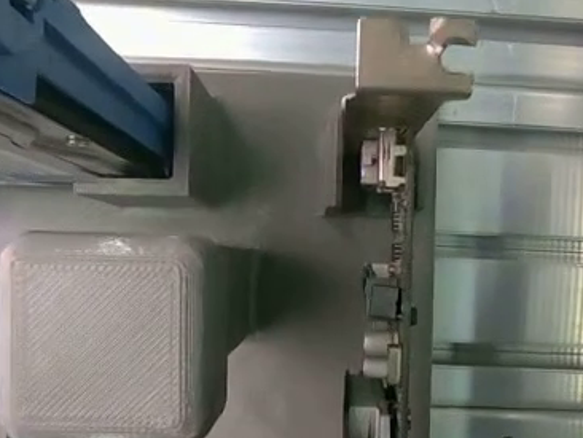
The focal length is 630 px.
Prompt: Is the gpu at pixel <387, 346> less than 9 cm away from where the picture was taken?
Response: No

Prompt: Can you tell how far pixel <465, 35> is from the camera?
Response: It's 10.0 cm away.

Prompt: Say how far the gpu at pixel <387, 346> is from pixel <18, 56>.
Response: 9.6 cm

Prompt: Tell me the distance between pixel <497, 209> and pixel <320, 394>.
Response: Roughly 9.3 cm.

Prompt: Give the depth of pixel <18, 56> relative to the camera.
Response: 10.3 cm.

